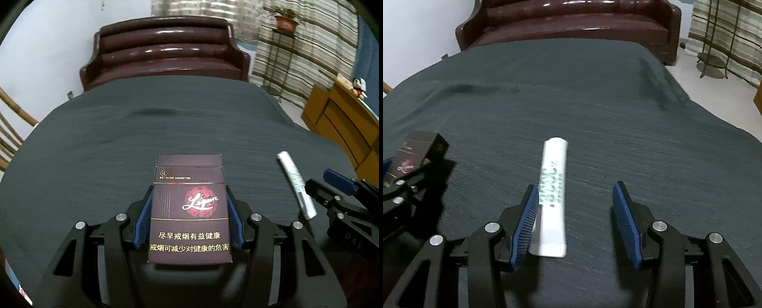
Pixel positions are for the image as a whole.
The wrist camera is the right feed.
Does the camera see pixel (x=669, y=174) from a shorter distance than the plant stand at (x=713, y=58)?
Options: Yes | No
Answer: Yes
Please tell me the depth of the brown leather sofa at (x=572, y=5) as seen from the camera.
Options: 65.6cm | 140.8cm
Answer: 140.8cm
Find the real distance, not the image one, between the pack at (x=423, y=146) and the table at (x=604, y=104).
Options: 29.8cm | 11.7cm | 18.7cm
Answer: 18.7cm
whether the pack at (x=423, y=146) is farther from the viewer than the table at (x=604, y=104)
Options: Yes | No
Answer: No
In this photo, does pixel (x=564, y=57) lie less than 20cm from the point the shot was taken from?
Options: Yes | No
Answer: No
